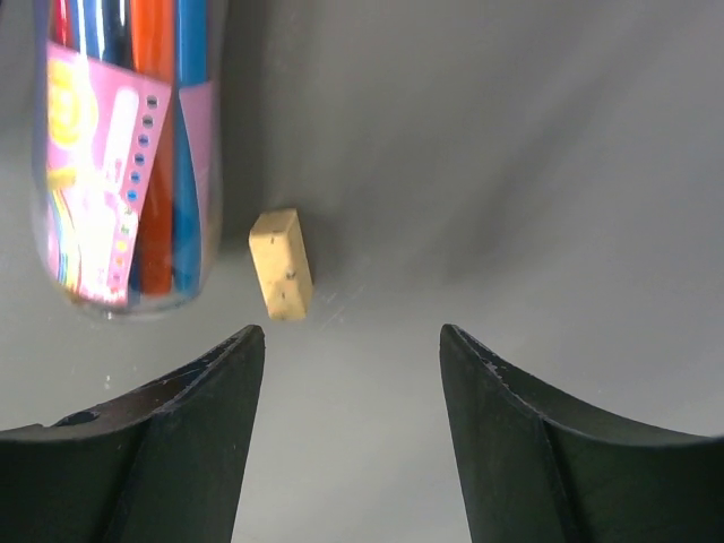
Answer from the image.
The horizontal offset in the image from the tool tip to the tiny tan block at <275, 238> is 1 inch to the left.
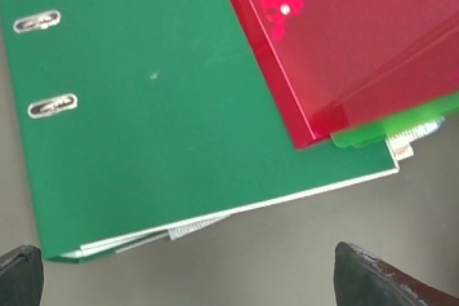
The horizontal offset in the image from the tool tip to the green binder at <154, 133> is 1 inch to the left.
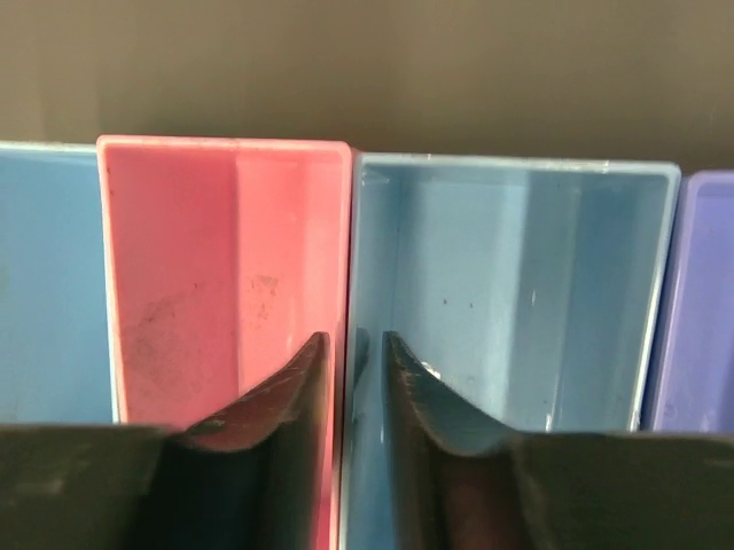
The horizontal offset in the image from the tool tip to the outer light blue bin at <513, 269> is 2 inches to the right.
